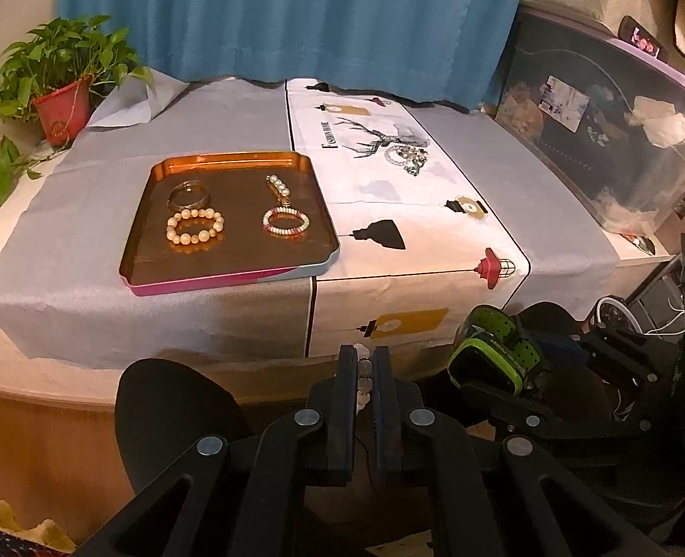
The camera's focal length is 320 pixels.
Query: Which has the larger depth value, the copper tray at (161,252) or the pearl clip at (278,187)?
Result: pearl clip
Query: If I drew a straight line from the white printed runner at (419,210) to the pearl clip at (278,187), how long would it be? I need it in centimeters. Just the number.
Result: 20.7
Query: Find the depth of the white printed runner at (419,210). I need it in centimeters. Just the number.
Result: 45.2
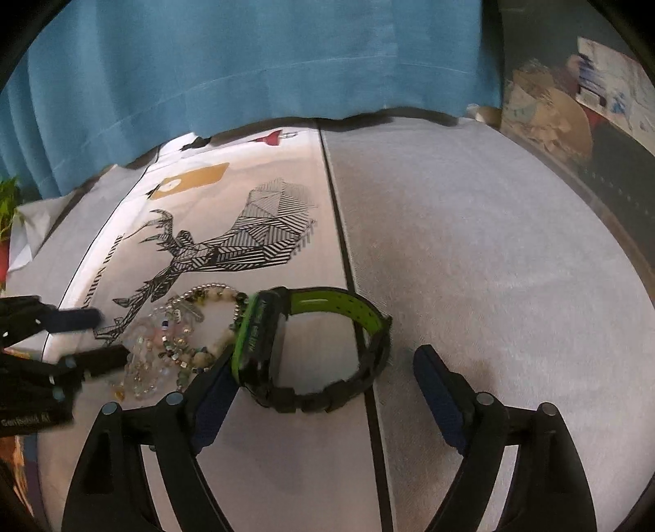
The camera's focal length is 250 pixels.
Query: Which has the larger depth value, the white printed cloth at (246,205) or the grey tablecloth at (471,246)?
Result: white printed cloth
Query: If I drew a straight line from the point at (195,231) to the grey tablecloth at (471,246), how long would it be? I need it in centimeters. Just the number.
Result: 23.0
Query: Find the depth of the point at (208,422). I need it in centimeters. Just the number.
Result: 6.9
